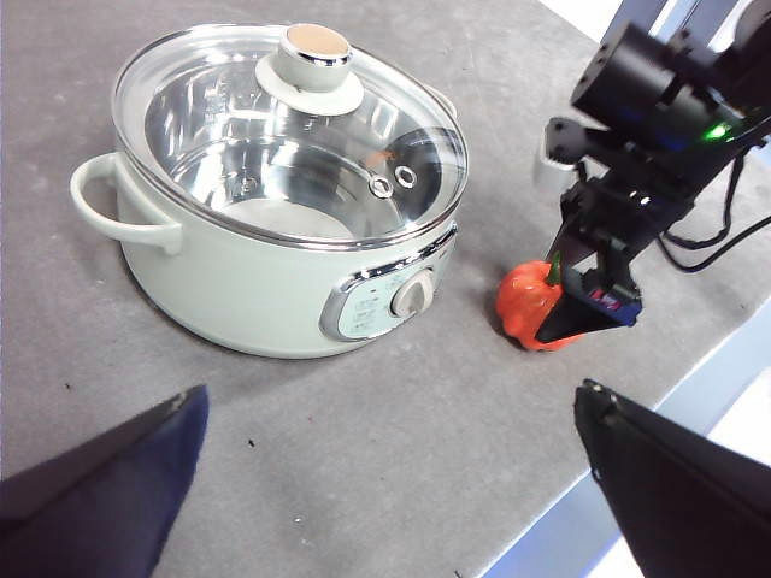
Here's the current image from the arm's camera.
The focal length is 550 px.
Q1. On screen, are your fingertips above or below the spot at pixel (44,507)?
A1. above

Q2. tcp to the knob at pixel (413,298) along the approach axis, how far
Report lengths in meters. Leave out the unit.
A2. 0.234

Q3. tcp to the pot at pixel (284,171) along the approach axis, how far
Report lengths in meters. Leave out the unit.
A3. 0.379

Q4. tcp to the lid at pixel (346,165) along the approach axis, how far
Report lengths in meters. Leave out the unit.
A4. 0.372

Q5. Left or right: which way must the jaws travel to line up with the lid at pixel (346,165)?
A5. left

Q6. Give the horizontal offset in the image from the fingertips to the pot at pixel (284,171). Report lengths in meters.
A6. 0.097 to the left

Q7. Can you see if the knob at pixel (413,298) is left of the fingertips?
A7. no

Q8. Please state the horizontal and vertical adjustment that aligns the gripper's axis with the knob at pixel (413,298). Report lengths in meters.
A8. 0.013 to the right and 0.065 down

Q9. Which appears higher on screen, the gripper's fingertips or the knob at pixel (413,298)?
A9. the knob at pixel (413,298)

